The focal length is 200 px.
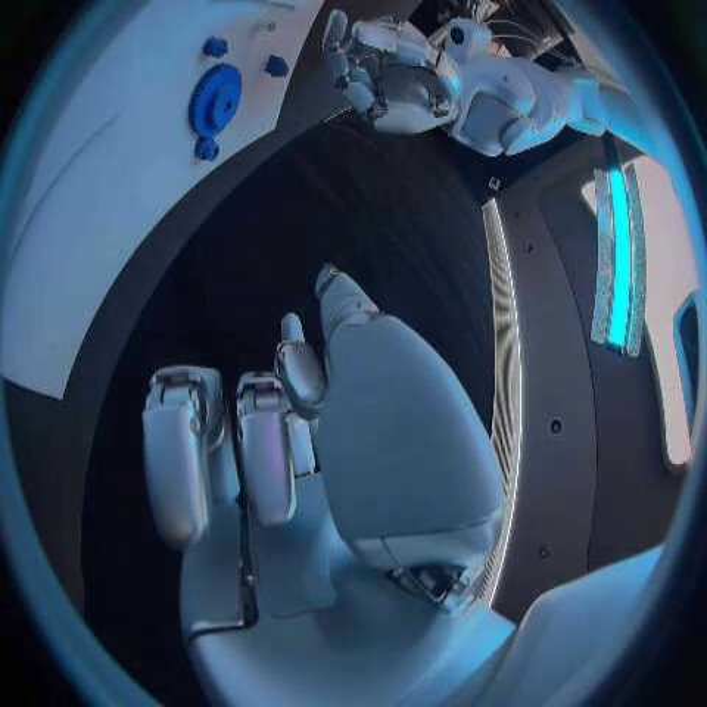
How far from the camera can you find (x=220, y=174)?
7.92 inches

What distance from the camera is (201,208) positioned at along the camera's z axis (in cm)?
20.4

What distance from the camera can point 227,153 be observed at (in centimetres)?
17.4
